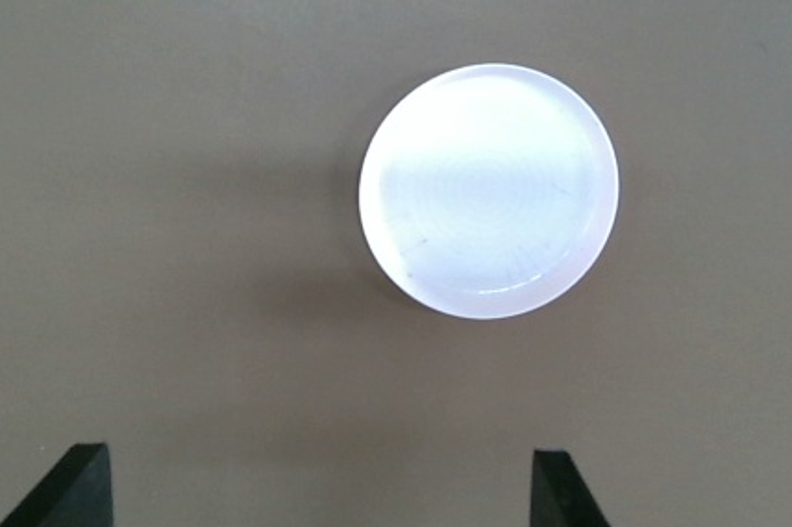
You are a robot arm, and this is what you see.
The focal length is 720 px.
[INFO] lateral and vertical fingertip move to the white plate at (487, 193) (cm): 10 right; 3 up
[INFO] forward distance from the fingertips along the tool axis to the white plate (cm): 37
